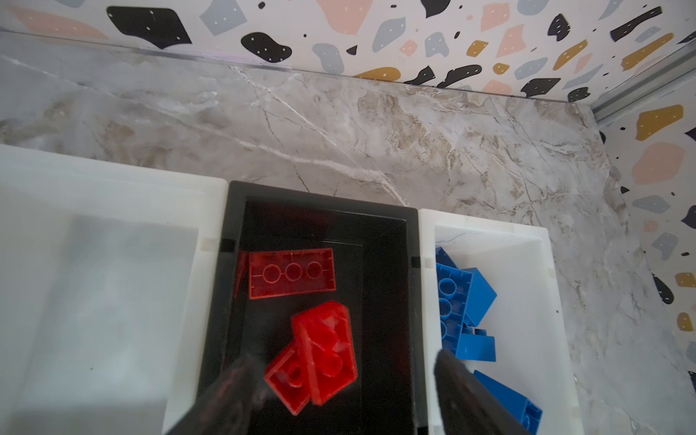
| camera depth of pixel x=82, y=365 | 15.8 centimeters |
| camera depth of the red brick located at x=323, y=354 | 16.3 centimeters |
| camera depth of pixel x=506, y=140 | 32.8 centimeters |
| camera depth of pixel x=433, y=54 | 29.3 centimeters |
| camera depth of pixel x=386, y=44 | 27.2 centimeters |
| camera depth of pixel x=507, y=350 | 21.0 centimeters |
